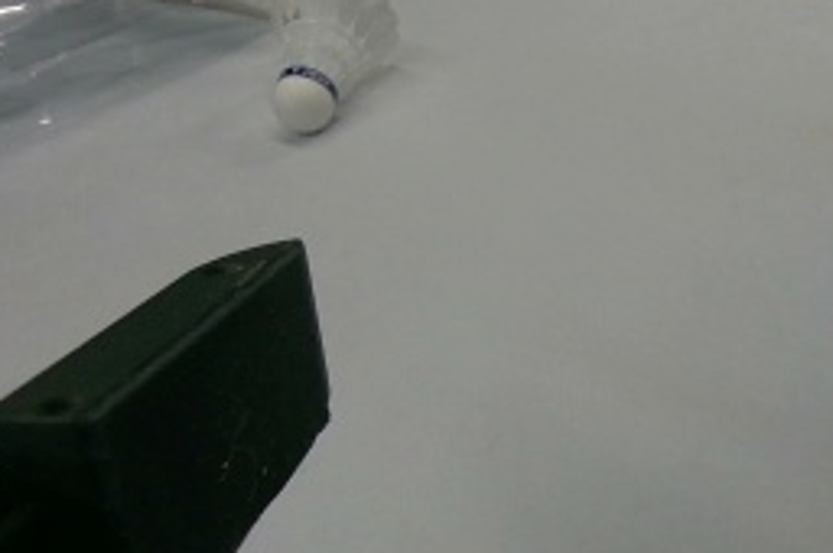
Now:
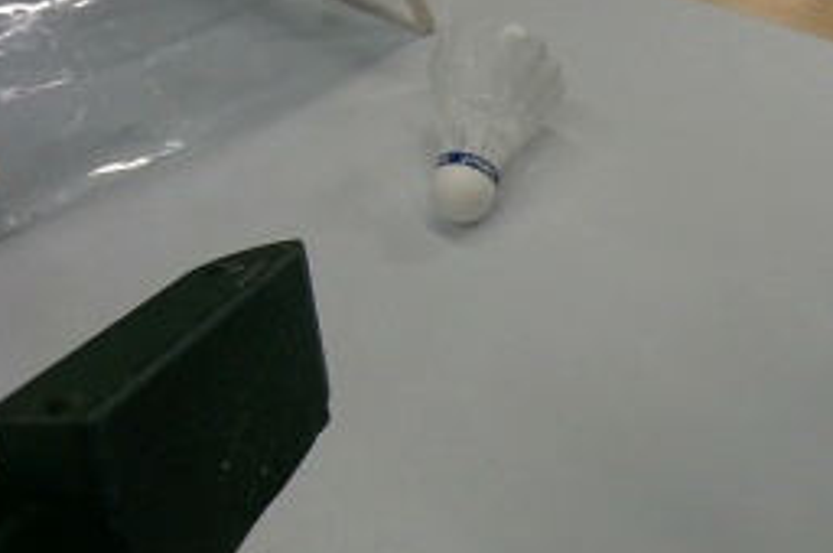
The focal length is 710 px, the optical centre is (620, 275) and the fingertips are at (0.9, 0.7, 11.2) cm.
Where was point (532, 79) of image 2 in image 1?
[358, 6]
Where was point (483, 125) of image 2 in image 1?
[315, 44]
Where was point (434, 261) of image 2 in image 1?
[277, 164]
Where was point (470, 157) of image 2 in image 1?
[303, 69]
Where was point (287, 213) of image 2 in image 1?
[151, 149]
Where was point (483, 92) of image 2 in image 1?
[311, 17]
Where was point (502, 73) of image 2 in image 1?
out of view
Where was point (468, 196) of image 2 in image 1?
[306, 103]
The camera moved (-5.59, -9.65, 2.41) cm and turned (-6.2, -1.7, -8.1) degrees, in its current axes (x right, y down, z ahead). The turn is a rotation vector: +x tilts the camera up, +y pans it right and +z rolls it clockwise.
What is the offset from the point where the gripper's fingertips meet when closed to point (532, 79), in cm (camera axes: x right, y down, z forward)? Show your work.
Same point in image 1: (358, 6)
Lens distortion: small
Without the rotation = (358, 6) rotated by (6.2, 1.7, 8.1) degrees = (416, -118)
Disparity in y = -118 − 79 = -197 px
Pixels from centre = -118 − 275 = -393 px
Depth = (focal length × move down − pixels from centre × move ahead) ÷ disparity = (710 × (-9.65) − (-393) × 2.41) ÷ (-197) = (-6851.5 − (-947.13)) ÷ (-197) = -5904.37 ÷ (-197) = 30.0 cm
Right of the camera = (x − centre x) × depth ÷ focal length = (532 − 620) × 30.0 ÷ 710 = -3.7 cm
Down from the camera = (y − centre y) × depth ÷ focal length = (79 − 275) × 30.0 ÷ 710 = -8.3 cm
From the fingertips = (right, down, depth) − fingertips = (-3.7, -8.3, 30.0) − (0.9, 0.7, 11.2) = (-4.6, -9.0, 18.8) cm
If I closed now, would that point be between the fingertips? no
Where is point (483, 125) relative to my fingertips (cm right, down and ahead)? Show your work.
Same point in image 1: (315, 44)
Lens distortion: small
Without the rotation = (315, 44) rotated by (6.2, 1.7, 8.1) degrees = (368, -82)
Disparity in y = -82 − 125 = -207 px
Pixels from centre = -82 − 275 = -357 px
Depth = (focal length × move down − pixels from centre × move ahead) ÷ disparity = (710 × (-9.65) − (-357) × 2.41) ÷ (-207) = (-6851.5 − (-860.37)) ÷ (-207) = -5991.13 ÷ (-207) = 28.9 cm
Right of the camera = (x − centre x) × depth ÷ focal length = (483 − 620) × 28.9 ÷ 710 = -5.6 cm
Down from the camera = (y − centre y) × depth ÷ focal length = (125 − 275) × 28.9 ÷ 710 = -6.1 cm
From the fingertips = (right, down, depth) − fingertips = (-5.6, -6.1, 28.9) − (0.9, 0.7, 11.2) = (-6.5, -6.8, 17.7) cm
If I closed now, would that point be between the fingertips? no
